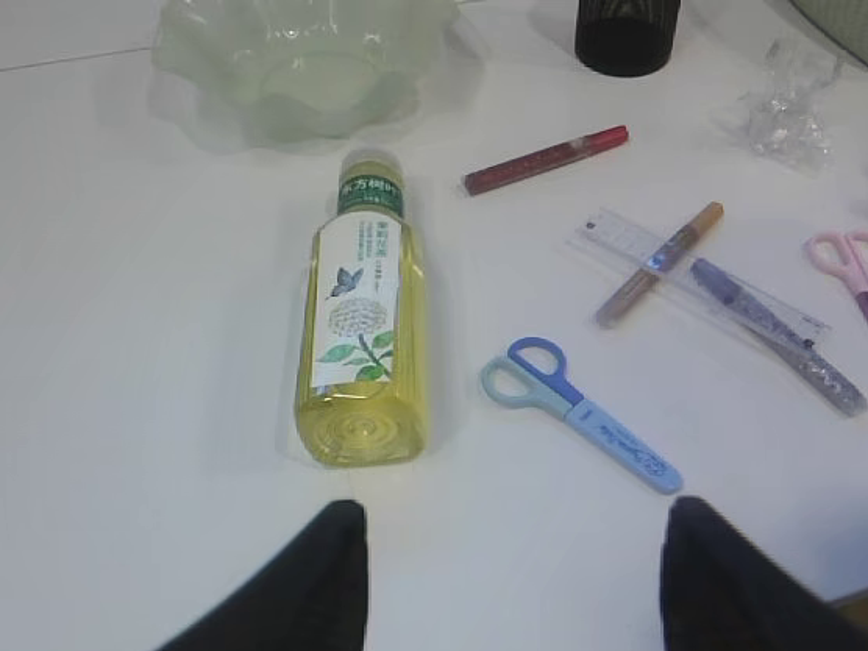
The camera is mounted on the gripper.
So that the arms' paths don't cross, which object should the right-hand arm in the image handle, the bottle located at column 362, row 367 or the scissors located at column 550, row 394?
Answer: The scissors.
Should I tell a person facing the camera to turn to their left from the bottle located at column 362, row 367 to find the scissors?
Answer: Yes.
